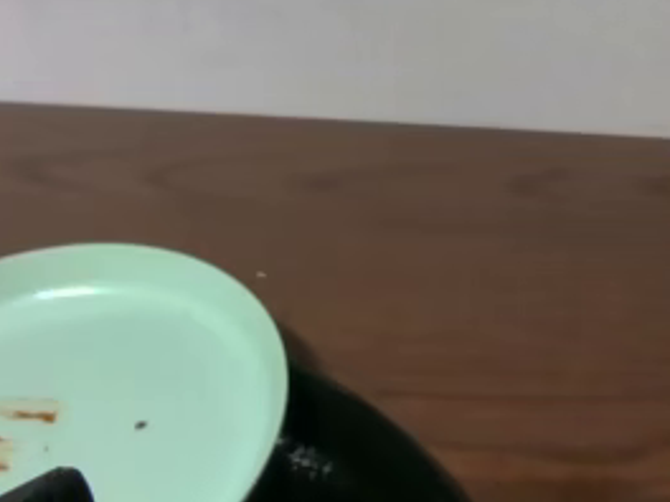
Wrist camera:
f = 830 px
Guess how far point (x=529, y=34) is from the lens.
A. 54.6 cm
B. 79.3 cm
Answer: A
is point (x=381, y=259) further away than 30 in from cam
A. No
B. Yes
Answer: A
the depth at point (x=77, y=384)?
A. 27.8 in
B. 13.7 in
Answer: B
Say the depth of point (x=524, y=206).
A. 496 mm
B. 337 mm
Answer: A
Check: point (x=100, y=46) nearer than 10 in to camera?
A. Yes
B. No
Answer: B
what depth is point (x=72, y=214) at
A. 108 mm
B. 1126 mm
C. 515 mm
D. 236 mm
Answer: C
